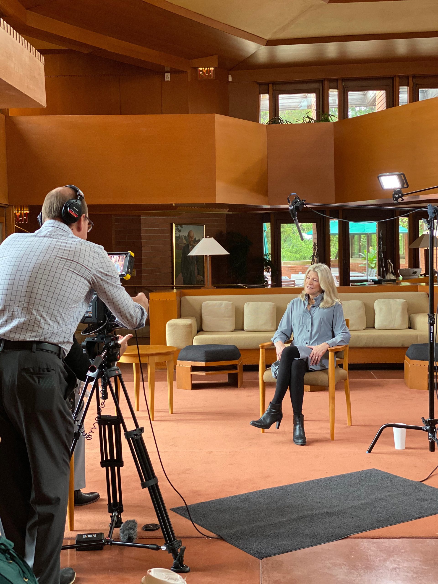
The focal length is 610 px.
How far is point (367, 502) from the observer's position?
10.4ft

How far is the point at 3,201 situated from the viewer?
843 cm

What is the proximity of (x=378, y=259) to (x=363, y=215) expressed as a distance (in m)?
0.93

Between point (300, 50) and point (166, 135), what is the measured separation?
3.68m

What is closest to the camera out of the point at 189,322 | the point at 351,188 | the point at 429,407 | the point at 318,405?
the point at 429,407

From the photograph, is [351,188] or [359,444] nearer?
[359,444]

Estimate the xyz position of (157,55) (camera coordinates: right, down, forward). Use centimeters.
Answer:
(-112, -425, 1090)

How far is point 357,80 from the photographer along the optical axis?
11688 millimetres

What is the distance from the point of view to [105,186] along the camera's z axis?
872 cm

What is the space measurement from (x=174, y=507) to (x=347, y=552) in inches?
38.5

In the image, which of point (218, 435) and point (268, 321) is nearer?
point (218, 435)

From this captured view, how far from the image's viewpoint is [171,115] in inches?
349

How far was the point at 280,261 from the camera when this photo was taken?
12.6 metres

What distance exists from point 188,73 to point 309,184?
362cm

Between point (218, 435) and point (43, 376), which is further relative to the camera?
point (218, 435)

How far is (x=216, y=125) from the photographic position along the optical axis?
8828 millimetres

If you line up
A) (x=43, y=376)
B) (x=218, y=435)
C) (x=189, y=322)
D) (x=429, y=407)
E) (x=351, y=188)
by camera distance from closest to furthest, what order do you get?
1. (x=43, y=376)
2. (x=429, y=407)
3. (x=218, y=435)
4. (x=189, y=322)
5. (x=351, y=188)

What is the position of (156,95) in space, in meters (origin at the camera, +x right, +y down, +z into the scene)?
(-1.19, -3.77, 11.57)

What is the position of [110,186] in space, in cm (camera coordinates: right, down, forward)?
(-157, -152, 873)

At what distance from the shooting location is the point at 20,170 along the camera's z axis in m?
8.61

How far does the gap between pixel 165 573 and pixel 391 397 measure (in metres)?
4.30

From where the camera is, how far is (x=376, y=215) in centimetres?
1203

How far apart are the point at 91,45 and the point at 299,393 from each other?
7.86 metres
